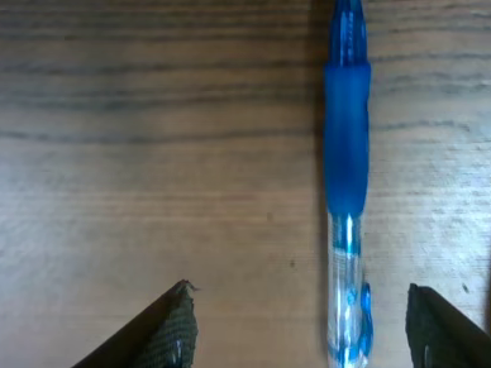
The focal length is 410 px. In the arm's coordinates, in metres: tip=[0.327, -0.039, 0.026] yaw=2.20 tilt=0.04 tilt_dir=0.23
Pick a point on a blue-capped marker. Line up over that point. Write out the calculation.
Blue-capped marker: pixel (348, 70)
Going straight down, the gripper lands at: (306, 214)
Offset right in the picture ≈ 0.010 m
Offset up in the picture ≈ 0.049 m
Picture right, in the arm's axes = (cos(yaw), sin(yaw)) = (cos(2.20), sin(2.20)) = (-0.589, 0.808)
Picture up, in the arm's axes = (-sin(yaw), cos(yaw)) = (-0.808, -0.589)
Move = offset right × picture right + offset up × picture up = 0.010 × (-0.589, 0.808) + 0.049 × (-0.808, -0.589) = (-0.045, -0.021) m
Target = tip + move = (0.327, -0.039) + (-0.045, -0.021) = (0.282, -0.060) m
Length of the move = √((-0.045)² + (-0.021)²) = 0.050 m
Lined up already (within 0.02 m)? 0.050 ≥ 0.02, so no
